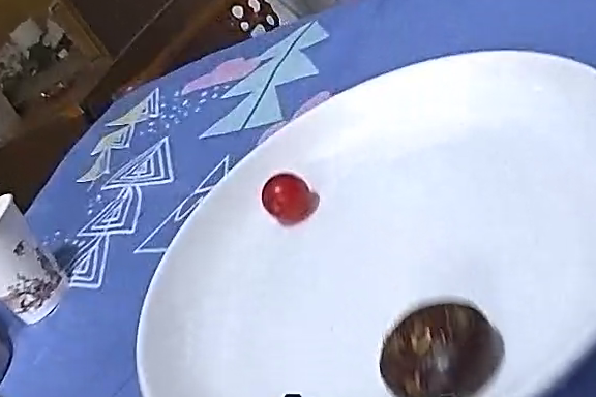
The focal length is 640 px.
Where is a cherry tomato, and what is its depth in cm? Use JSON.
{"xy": [285, 195], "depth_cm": 35.0}
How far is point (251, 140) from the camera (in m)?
0.468
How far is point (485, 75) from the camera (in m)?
0.347
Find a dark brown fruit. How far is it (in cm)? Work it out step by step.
Location: (440, 349)
Edge pixels: (391, 390), (487, 319)
Apparent size = sqrt((487 - 391)**2 + (390 - 319)**2) = 119 px
True size ~ 4.2 cm
Depth = focal length * true size / apparent size = 640 * 4.2 / 119 = 22.6 cm
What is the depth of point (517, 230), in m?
0.280
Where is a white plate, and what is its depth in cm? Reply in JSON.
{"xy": [498, 181], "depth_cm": 30.8}
